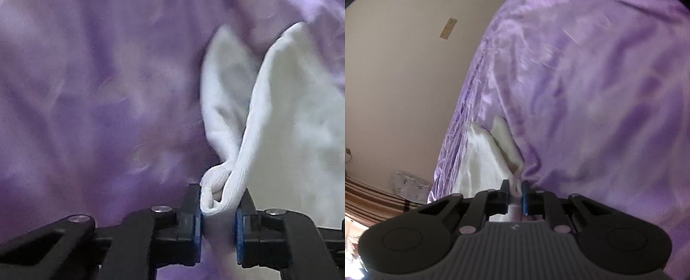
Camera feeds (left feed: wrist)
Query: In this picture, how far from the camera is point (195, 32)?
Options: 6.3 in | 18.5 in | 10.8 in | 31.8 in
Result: 10.8 in
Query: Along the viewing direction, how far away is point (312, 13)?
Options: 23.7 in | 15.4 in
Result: 15.4 in
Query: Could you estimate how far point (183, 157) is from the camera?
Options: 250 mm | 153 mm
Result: 250 mm
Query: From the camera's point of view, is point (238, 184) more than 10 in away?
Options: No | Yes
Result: No
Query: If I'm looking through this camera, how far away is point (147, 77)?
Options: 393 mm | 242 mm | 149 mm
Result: 242 mm
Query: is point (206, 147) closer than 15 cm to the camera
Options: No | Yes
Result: No
